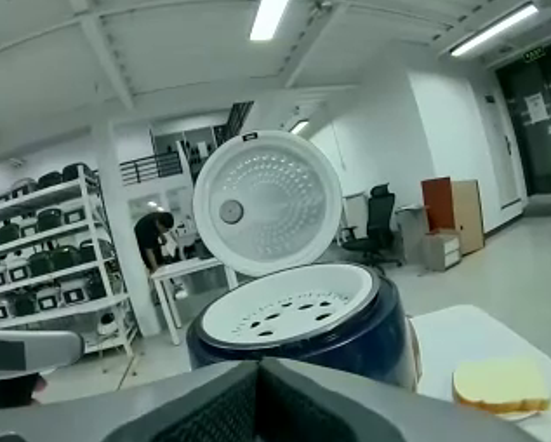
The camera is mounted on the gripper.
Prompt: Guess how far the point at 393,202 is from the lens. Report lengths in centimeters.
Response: around 306.6 cm

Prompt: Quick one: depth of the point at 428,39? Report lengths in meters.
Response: around 2.871 m

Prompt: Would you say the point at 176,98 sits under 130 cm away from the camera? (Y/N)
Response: N

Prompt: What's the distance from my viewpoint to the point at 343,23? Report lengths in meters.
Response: around 2.412 m

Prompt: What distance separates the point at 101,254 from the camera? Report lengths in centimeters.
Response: around 228.3 cm

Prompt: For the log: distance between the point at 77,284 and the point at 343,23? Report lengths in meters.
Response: around 3.971 m

